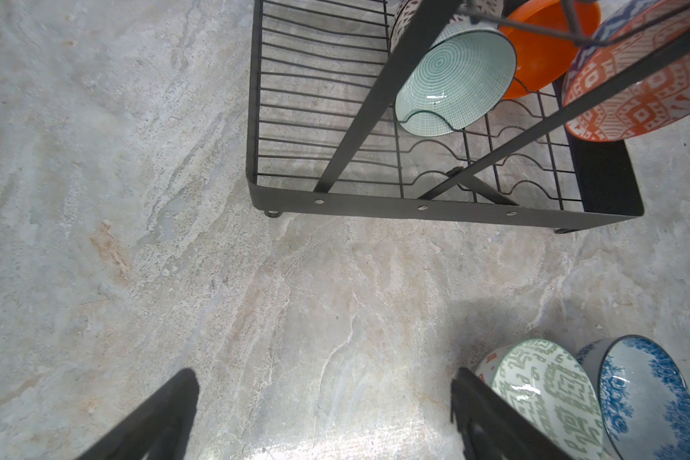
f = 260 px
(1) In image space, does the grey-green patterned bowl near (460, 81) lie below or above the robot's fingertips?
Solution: Above
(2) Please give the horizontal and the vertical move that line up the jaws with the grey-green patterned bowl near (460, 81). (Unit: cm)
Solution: Right by 15.0 cm and up by 9.6 cm
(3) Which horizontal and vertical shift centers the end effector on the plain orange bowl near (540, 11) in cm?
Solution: Right by 23.4 cm and up by 15.8 cm
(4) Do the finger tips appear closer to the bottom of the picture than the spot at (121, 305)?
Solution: Yes
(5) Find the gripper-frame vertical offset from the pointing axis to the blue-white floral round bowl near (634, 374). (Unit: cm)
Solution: Down by 17.1 cm
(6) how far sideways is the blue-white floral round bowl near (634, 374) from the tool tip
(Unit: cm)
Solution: Right by 34.0 cm
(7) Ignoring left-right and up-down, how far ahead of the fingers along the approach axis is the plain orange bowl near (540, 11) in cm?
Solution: About 28.4 cm
